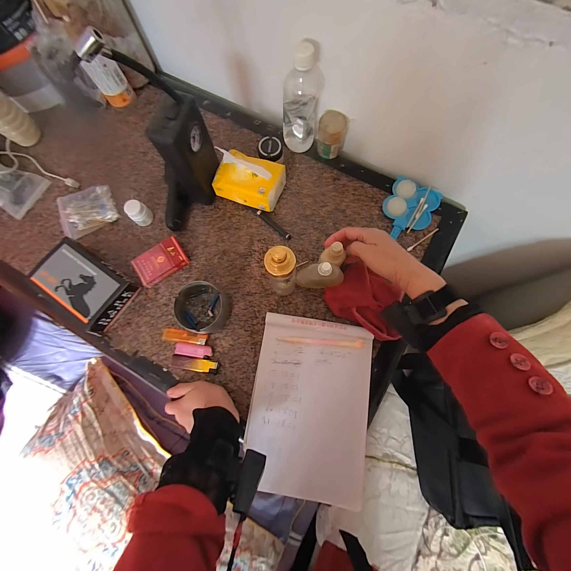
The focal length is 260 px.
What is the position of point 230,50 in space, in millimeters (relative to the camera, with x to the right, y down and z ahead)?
(-102, -435, 481)

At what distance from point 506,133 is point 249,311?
1.636 feet

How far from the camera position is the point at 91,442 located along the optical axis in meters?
0.609

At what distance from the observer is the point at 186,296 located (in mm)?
461

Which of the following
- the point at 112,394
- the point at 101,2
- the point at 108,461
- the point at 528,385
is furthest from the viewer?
the point at 112,394

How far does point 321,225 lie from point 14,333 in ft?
3.120

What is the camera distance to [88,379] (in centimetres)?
68.8

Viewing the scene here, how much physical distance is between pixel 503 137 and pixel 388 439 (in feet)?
2.343

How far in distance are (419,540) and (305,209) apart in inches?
34.87

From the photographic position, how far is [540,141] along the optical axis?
39.2cm

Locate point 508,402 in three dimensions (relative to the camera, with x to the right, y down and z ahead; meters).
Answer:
(0.223, 0.116, 0.260)

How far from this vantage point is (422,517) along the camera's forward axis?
2.256ft

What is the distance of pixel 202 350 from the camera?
0.454 meters

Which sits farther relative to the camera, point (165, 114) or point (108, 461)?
point (108, 461)

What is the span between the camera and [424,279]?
0.340 meters

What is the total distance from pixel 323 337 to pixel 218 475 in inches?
9.55

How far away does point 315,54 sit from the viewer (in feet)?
1.321

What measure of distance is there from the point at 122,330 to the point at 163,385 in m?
0.126

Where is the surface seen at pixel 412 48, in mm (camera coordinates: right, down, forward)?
(171, -318, 348)

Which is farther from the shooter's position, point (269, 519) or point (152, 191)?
point (269, 519)

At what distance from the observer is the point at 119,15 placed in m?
0.487

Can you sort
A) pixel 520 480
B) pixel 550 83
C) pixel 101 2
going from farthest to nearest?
pixel 101 2 > pixel 550 83 > pixel 520 480

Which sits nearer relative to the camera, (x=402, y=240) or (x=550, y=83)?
(x=550, y=83)
